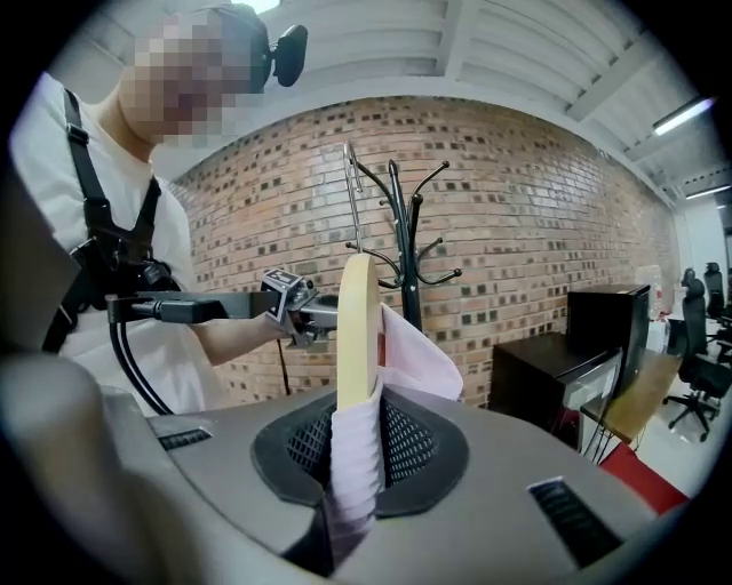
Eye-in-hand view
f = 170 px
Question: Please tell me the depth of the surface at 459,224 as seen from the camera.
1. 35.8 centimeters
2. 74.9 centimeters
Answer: 2

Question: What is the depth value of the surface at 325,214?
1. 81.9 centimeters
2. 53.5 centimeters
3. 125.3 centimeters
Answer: 1

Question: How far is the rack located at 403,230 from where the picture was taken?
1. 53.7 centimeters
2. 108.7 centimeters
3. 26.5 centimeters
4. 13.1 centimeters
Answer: 1

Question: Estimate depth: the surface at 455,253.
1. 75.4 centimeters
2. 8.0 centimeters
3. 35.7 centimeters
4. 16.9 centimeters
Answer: 1

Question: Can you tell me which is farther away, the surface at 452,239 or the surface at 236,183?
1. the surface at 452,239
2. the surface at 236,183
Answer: 2

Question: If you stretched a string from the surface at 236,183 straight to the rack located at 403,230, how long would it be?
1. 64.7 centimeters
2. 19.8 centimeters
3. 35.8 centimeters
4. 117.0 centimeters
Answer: 4

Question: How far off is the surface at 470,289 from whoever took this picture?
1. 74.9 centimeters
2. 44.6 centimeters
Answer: 1

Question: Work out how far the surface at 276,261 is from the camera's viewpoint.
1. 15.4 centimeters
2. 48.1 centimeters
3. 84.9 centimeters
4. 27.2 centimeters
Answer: 3

